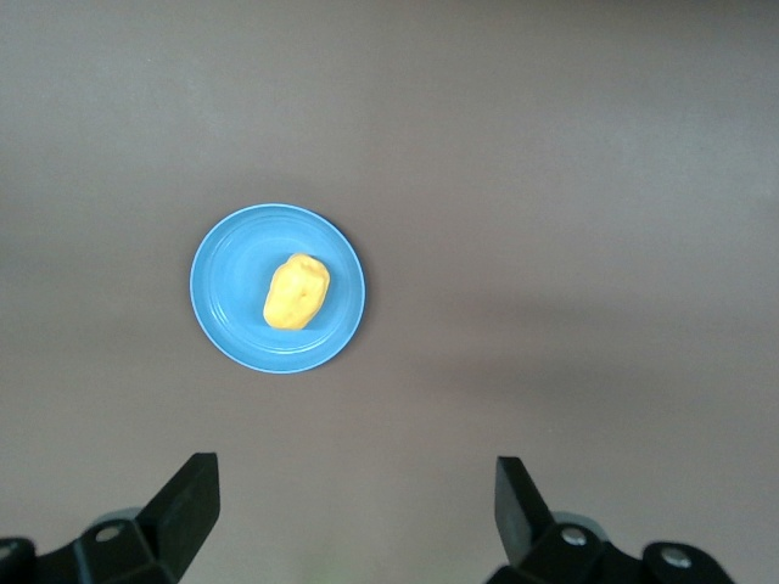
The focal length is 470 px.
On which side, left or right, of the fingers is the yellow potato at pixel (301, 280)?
Left
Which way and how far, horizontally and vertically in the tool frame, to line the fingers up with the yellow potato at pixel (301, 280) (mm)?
83 millimeters to the left; 34 millimeters up
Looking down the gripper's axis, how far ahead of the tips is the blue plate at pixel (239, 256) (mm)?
391 millimeters
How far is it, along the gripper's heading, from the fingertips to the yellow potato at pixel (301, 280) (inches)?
13.7 inches
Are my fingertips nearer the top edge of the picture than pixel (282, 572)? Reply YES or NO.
YES
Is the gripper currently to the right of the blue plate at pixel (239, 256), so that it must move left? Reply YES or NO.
YES
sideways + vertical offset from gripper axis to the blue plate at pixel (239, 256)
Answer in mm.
163 millimeters to the left; 59 millimeters up
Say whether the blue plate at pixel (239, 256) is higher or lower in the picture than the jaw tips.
Higher
